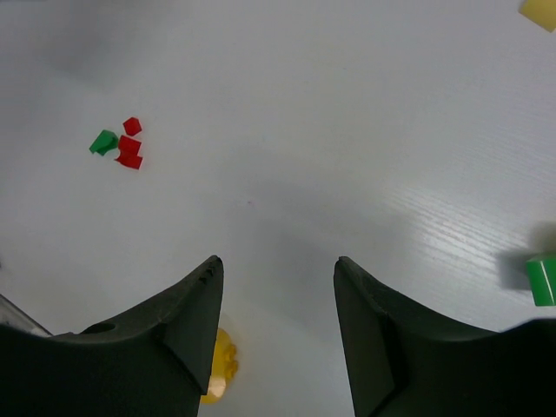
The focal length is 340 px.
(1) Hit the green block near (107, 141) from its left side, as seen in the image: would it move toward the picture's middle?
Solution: Yes.
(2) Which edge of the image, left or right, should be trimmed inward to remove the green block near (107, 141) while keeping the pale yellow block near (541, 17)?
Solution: Left.
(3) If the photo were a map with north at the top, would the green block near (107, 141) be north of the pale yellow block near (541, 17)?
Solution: No.
